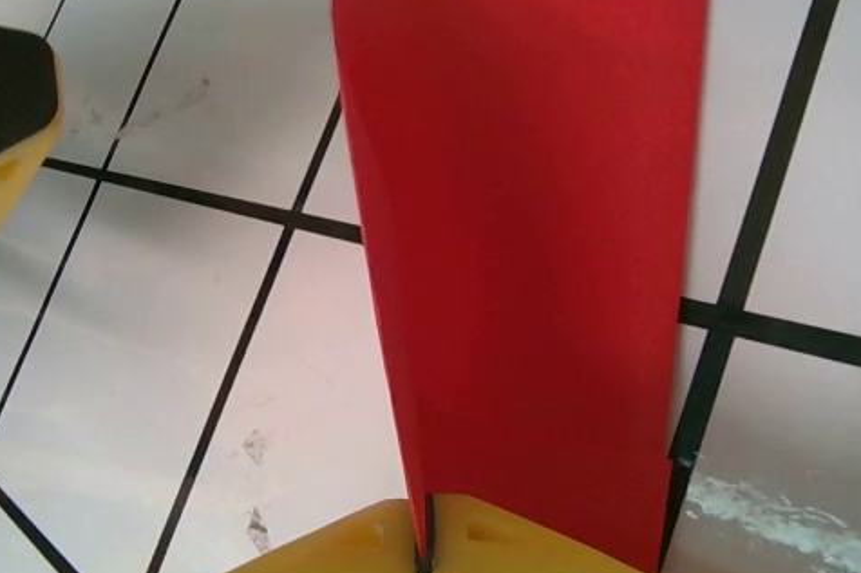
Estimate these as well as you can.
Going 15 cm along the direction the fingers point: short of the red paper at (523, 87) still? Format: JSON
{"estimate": false}
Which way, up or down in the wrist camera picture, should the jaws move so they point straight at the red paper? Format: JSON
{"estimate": "up"}
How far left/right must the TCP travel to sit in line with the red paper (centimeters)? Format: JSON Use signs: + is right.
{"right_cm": 1.9}
